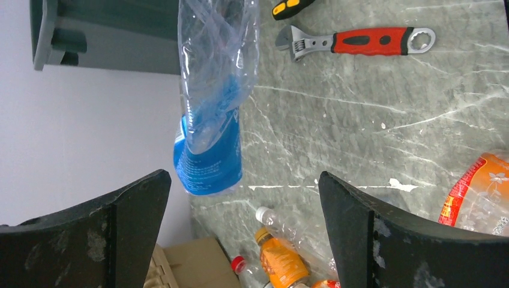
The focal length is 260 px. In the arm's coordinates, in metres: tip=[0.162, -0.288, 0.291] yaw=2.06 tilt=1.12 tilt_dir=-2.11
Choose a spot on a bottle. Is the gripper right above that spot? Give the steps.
Bottle: at (302, 236)
Where the gripper would land: (404, 159)
Offset right in the image ≈ -0.165 m
Offset up in the image ≈ -0.147 m
Image right, in the arm's axes = (cos(yaw), sin(yaw)) = (cos(2.06), sin(2.06)) = (-0.470, 0.883)
Image up, in the arm's axes = (-sin(yaw), cos(yaw)) = (-0.883, -0.470)
Move = offset right · image right + offset up · image up = -0.165 · (-0.470, 0.883) + (-0.147) · (-0.883, -0.470) = (0.207, -0.077) m
Goal = tip + move = (0.162, -0.288) + (0.207, -0.077) = (0.369, -0.365) m
Distance to move = √(0.207² + (-0.077)²) = 0.221 m
Lined up (within 0.02 m)? 0.221 ≥ 0.02, so no
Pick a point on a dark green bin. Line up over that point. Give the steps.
Dark green bin: at (107, 34)
Where the gripper would land: (404, 159)
Offset right in the image ≈ -0.310 m
Offset up in the image ≈ 0.176 m
Image right, in the arm's axes = (cos(yaw), sin(yaw)) = (cos(2.06), sin(2.06)) = (-0.470, 0.883)
Image up, in the arm's axes = (-sin(yaw), cos(yaw)) = (-0.883, -0.470)
Move = offset right · image right + offset up · image up = -0.310 · (-0.470, 0.883) + 0.176 · (-0.883, -0.470) = (-0.010, -0.356) m
Goal = tip + move = (0.162, -0.288) + (-0.010, -0.356) = (0.152, -0.644) m
Distance to move = √((-0.010)² + (-0.356)²) = 0.356 m
Lined up to begin with (within 0.02 m)? 0.356 ≥ 0.02, so no
